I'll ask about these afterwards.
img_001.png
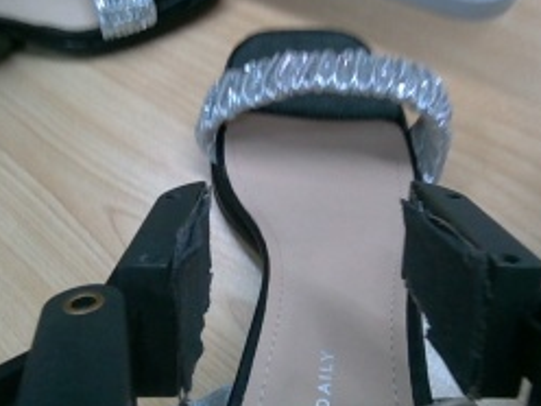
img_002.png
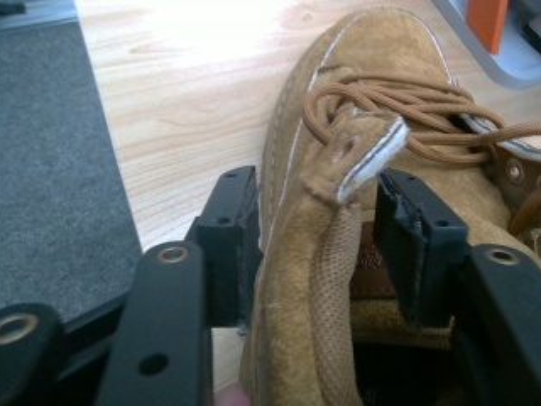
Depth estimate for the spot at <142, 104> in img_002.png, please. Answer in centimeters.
25cm

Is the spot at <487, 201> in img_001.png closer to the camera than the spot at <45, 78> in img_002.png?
Yes

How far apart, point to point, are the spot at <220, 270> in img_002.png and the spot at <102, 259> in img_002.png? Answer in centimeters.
82cm

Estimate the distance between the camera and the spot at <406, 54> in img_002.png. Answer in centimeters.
19cm

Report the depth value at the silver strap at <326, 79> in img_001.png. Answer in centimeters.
17cm

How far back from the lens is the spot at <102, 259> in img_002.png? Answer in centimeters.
82cm

